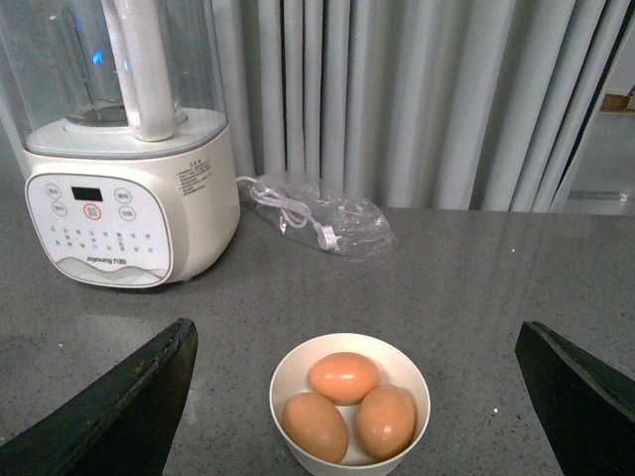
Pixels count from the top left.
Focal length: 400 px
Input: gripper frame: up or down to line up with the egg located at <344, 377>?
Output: down
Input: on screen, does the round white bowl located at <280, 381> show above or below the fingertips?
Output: Below.
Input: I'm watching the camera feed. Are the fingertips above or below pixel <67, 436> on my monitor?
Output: Above.
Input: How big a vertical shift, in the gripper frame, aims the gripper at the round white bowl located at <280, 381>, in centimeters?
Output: down 17.4
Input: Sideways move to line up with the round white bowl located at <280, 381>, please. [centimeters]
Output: left 3.8
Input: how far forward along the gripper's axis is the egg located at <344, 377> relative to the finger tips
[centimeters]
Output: 13.8
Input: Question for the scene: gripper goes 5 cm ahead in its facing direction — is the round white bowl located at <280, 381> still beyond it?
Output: Yes.
